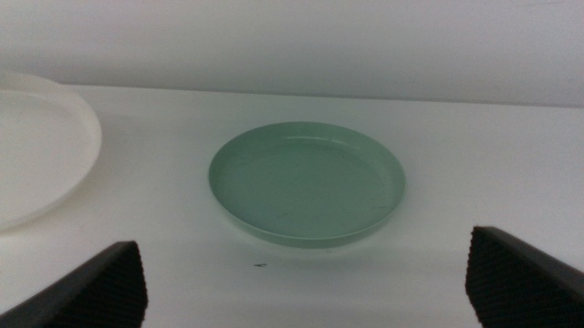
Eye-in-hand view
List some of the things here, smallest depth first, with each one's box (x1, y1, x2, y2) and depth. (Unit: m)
- green plate: [209, 122, 405, 248]; 0.410 m
- white plate: [0, 71, 101, 229]; 0.451 m

